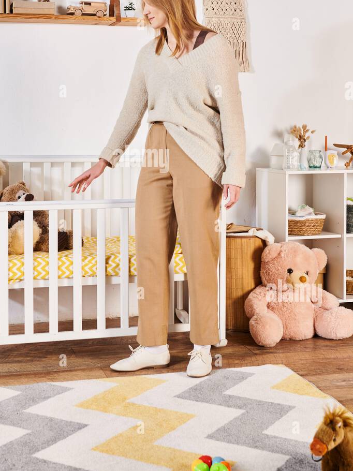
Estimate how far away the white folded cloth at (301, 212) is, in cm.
298.0
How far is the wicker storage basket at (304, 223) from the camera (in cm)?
293.6
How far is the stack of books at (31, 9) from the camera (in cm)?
271.9
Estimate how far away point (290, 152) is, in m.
2.980
